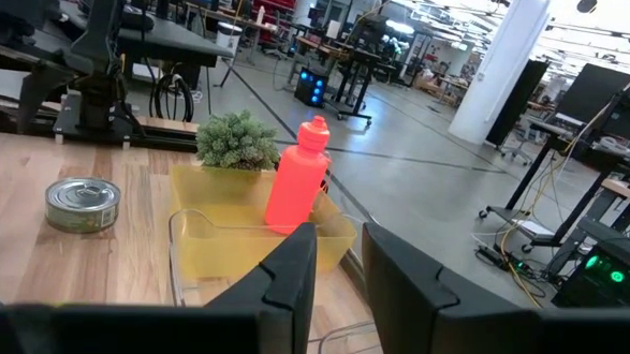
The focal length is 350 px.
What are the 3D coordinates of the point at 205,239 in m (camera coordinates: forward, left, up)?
(0.406, 0.128, -0.074)

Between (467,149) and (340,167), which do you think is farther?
(467,149)

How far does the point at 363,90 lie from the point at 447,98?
2096 millimetres

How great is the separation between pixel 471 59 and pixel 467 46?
0.753 feet

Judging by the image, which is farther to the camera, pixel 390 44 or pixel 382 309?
pixel 390 44

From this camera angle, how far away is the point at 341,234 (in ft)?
1.77

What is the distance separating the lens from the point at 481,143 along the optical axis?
20.080 ft

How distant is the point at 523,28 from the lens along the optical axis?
203.68 inches

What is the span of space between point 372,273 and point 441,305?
34mm

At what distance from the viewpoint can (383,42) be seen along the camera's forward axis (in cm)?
496.4

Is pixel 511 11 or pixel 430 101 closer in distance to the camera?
pixel 511 11

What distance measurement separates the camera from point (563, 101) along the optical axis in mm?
2934

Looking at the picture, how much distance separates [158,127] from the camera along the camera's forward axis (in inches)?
30.19

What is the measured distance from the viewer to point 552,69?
548.4 cm

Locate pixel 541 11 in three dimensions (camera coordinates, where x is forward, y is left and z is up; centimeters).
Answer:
(502.1, -322.5, 236.2)

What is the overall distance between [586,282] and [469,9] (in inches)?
189.01

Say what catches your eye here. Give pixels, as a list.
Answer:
- yellow bin [231,234]

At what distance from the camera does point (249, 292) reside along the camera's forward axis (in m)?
0.06
